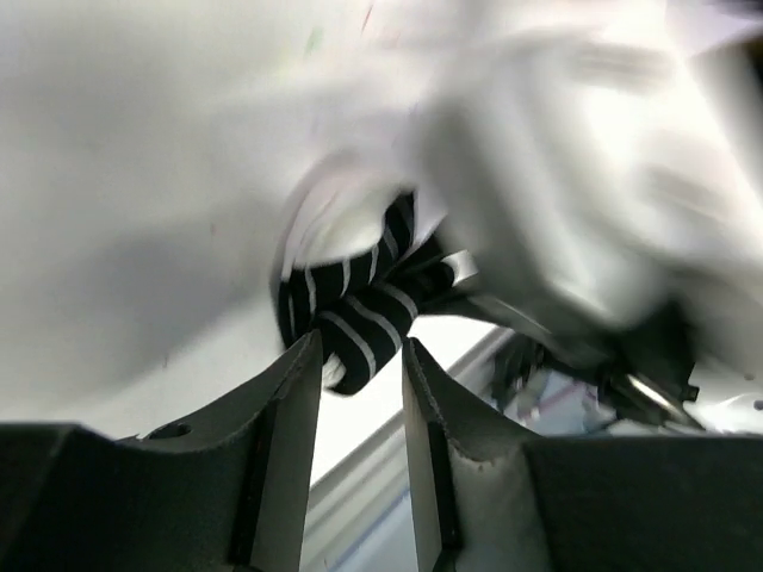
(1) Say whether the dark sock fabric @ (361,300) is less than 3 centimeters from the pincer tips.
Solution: No.
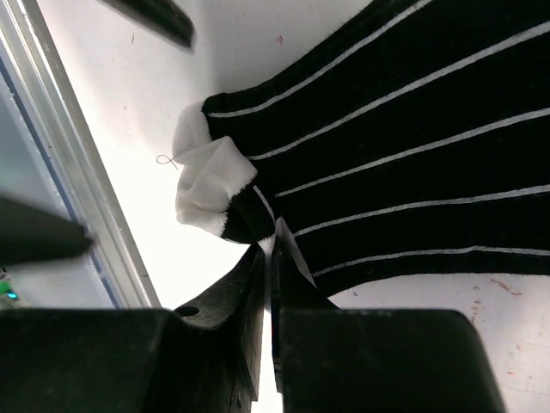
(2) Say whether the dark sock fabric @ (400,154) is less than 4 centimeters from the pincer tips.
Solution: No.
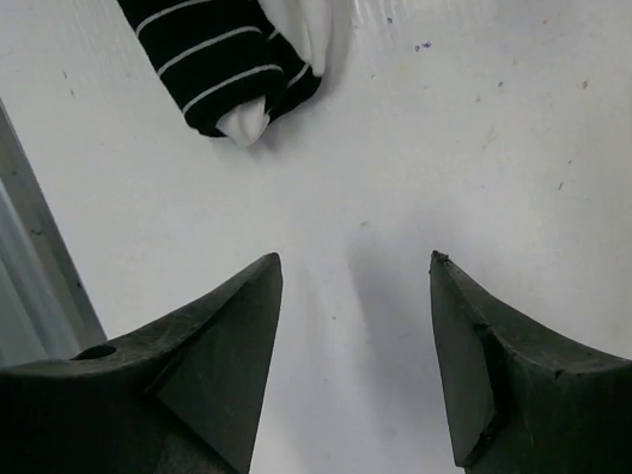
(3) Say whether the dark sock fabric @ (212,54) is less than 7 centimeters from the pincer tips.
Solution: No.
